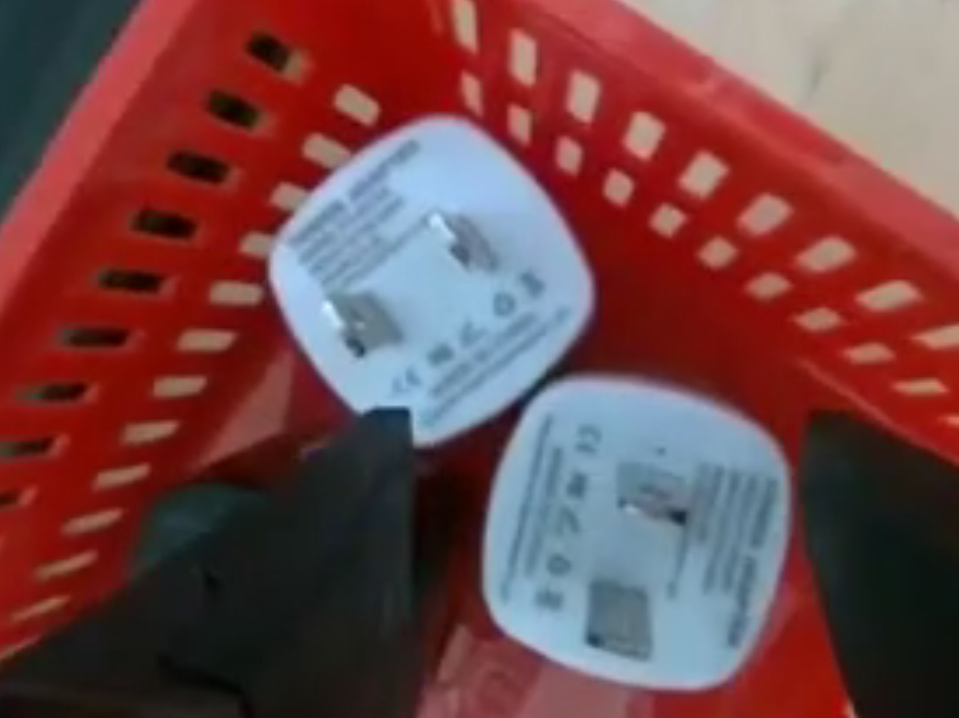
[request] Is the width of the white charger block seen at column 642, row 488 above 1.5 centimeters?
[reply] yep
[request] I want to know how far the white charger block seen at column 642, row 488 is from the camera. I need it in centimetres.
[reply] 10.9 centimeters
